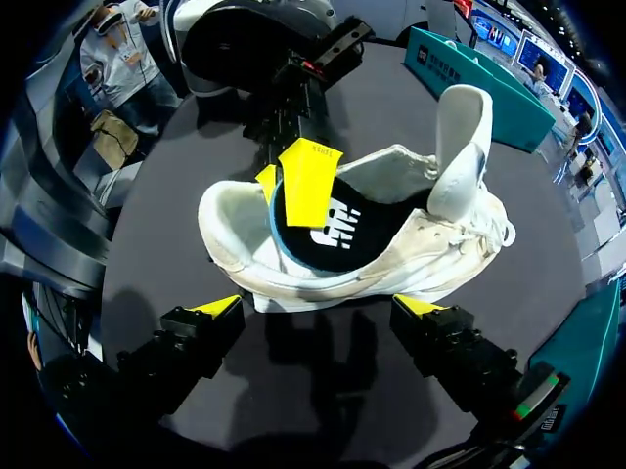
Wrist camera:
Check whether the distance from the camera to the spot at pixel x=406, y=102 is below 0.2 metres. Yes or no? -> no
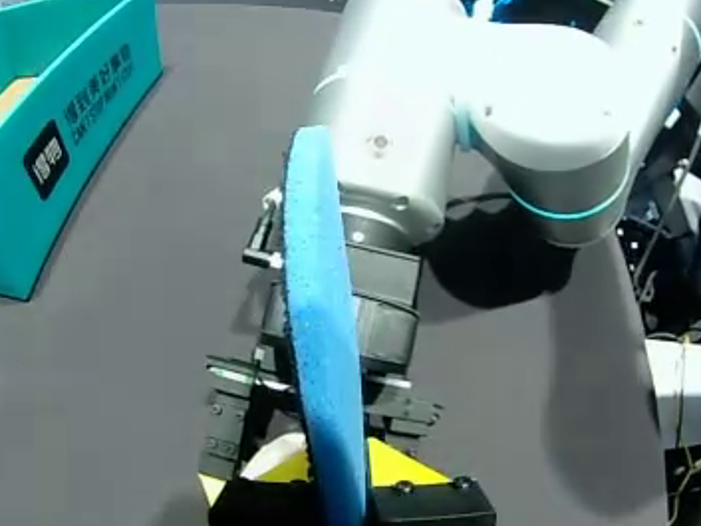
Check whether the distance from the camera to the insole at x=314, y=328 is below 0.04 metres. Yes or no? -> no
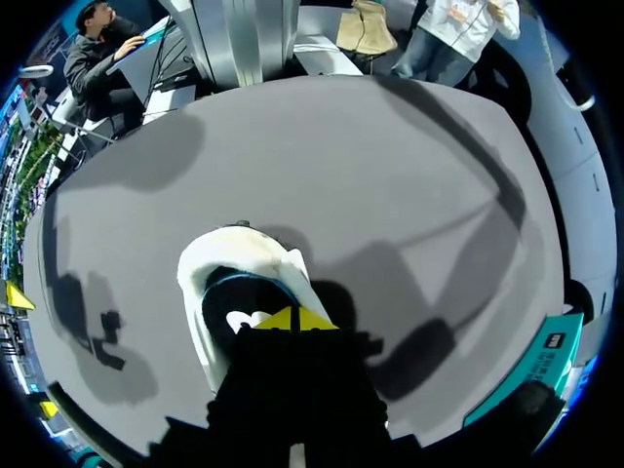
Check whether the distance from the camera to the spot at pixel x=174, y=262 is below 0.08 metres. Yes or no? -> no
